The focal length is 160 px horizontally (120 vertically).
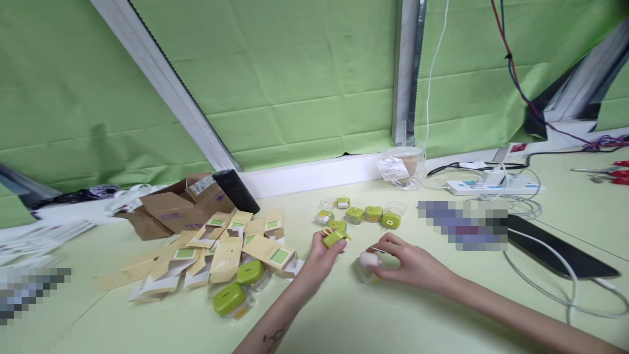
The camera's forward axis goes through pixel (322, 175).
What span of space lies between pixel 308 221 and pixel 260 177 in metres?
0.301

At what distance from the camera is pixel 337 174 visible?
628 mm

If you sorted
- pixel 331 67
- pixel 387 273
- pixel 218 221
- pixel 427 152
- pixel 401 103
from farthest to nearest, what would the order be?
pixel 427 152, pixel 401 103, pixel 331 67, pixel 218 221, pixel 387 273

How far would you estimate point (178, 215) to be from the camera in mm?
487

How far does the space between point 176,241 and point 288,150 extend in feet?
1.682

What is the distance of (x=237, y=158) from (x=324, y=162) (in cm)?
39.0

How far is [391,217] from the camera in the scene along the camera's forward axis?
0.401m

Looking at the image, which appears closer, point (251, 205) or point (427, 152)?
point (251, 205)

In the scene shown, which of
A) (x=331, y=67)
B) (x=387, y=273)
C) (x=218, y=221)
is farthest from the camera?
(x=331, y=67)

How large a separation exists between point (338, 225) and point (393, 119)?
58.0 centimetres

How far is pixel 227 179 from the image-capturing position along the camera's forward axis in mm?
478

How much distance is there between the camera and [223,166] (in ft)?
2.124

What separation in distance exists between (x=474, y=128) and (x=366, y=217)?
637mm

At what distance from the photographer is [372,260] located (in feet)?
0.916

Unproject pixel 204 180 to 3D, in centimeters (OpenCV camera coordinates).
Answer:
(-39.3, 2.3, 52.2)

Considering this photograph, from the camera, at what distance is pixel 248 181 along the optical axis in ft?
2.106

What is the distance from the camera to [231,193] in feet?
1.656

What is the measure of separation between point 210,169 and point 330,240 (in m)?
0.688

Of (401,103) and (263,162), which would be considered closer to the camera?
(401,103)

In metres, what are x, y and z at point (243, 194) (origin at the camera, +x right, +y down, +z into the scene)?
(-0.266, 0.086, 0.524)

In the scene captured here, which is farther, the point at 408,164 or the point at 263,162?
the point at 263,162

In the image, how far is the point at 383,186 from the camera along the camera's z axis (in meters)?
0.603

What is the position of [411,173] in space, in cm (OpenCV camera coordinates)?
(30.3, -1.0, 54.1)
